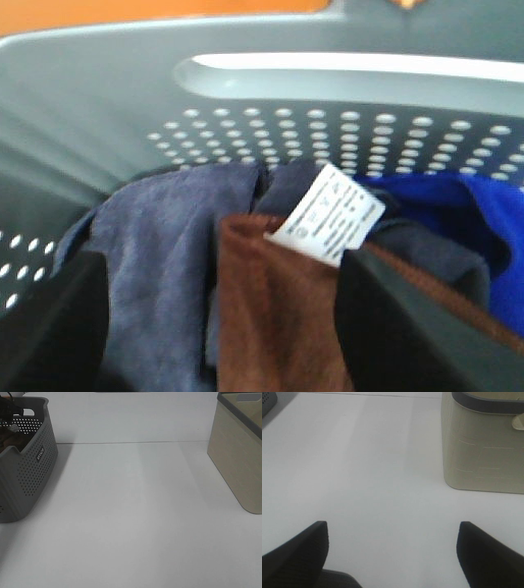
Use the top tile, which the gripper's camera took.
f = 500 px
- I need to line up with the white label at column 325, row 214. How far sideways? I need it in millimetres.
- right 36 mm
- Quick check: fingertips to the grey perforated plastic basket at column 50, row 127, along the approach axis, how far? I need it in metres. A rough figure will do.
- 0.06 m
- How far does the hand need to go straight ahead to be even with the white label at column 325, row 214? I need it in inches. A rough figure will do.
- 2 in
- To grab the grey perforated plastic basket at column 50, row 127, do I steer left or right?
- left
